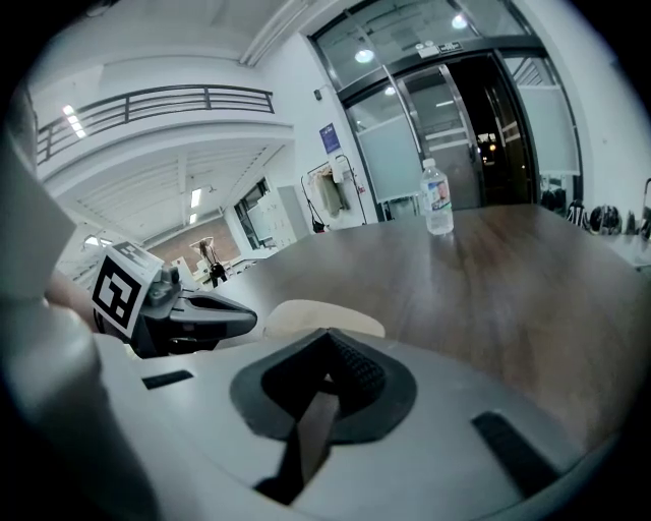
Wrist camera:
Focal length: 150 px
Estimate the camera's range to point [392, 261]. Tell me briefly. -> The distance between the lens and point [392, 261] is 34 cm.
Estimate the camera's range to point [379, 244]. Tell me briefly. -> The distance between the lens and point [379, 244] is 45 cm.
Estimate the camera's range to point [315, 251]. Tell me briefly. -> The distance between the lens and point [315, 251] is 61 cm.
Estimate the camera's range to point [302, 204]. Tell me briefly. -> The distance between the lens and point [302, 204] is 330 cm.
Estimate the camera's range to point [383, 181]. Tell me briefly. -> The distance between the lens and point [383, 181] is 241 cm.
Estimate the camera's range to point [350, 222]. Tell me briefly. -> The distance between the lens and point [350, 222] is 270 cm.
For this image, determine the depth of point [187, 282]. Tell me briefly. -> Point [187, 282] appears at a camera distance of 458 cm.
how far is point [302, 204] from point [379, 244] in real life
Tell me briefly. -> Taking depth into account, point [379, 244] and point [302, 204] are 315 cm apart.
